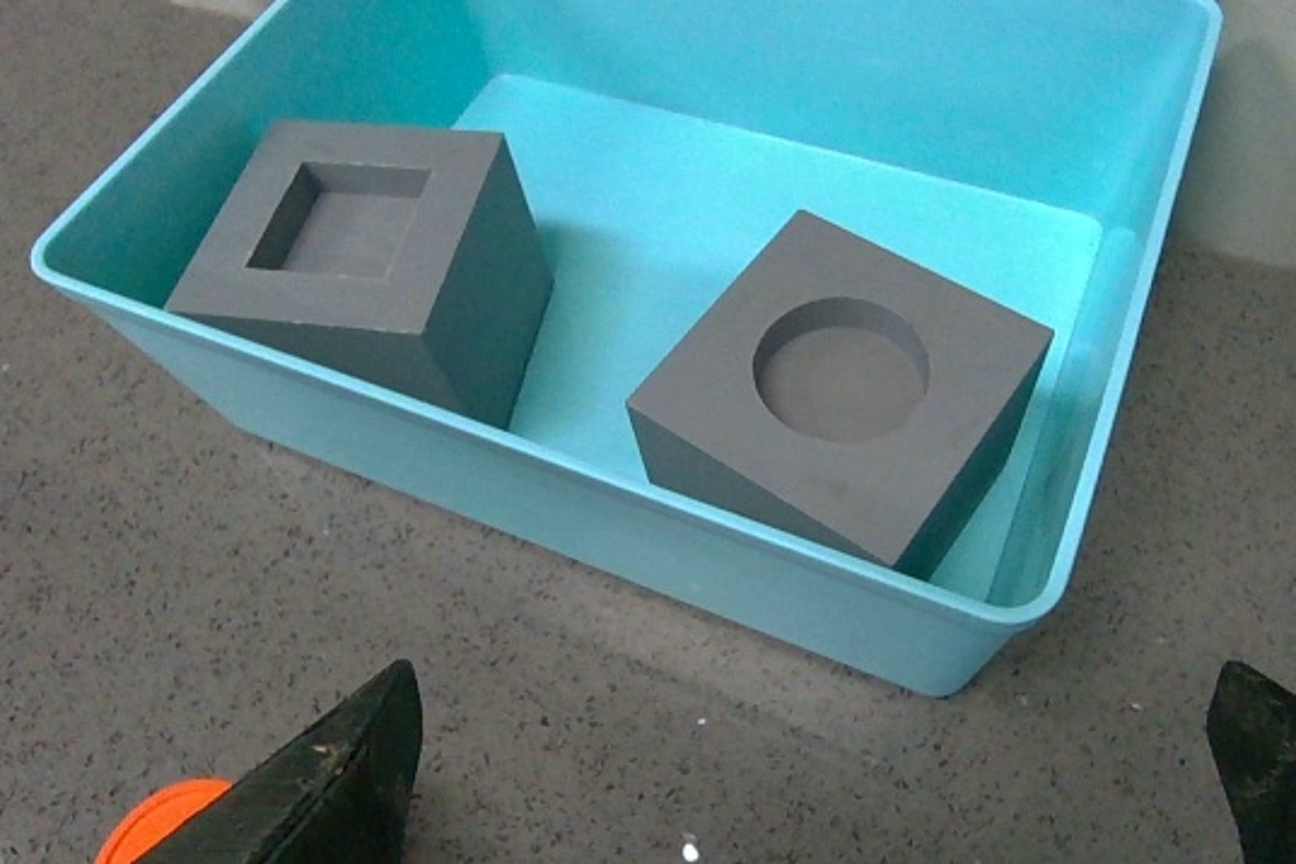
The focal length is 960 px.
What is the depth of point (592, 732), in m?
0.31
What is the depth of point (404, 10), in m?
0.41
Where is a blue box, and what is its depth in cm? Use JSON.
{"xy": [698, 73], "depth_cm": 42.8}
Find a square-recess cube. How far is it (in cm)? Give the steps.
Pixel: (375, 254)
Endpoints: (236, 188), (548, 298)
Span in the image = √((548 − 236)² + (298 − 188)²) = 331 px
Real span ≈ 11.7 cm
Depth = focal length × real span / span in the image = 960 × 11.7 / 331 = 33.9 cm
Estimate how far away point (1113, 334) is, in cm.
26.7
